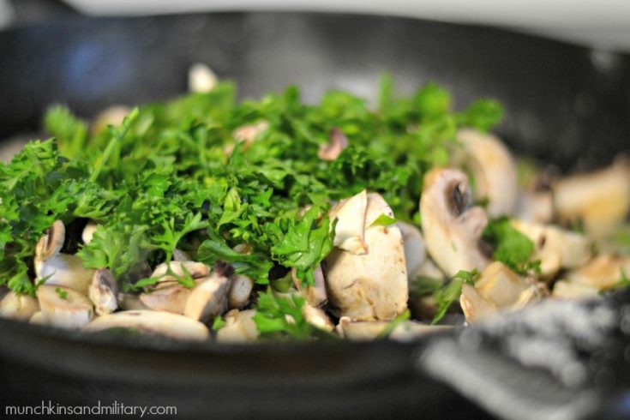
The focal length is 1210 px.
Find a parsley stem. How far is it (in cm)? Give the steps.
Location: (114, 143)
Endpoints: (90, 181), (136, 107)
Apparent size = √((136 - 90)² + (181 - 107)²) = 87 px
Real size ≈ 2.7 cm
Depth = focal length · real size / apparent size = 1210 · 2.7 / 87 = 37.6 cm
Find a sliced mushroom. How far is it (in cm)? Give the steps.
Location: (369, 269)
Endpoints: (364, 319), (376, 194)
Apparent size = √((376 - 364)² + (319 - 194)²) = 126 px
Real size ≈ 3.7 cm
Depth = focal length · real size / apparent size = 1210 · 3.7 / 126 = 35.5 cm
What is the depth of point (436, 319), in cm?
36.3
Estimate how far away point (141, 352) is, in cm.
29.0
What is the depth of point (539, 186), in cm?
47.4
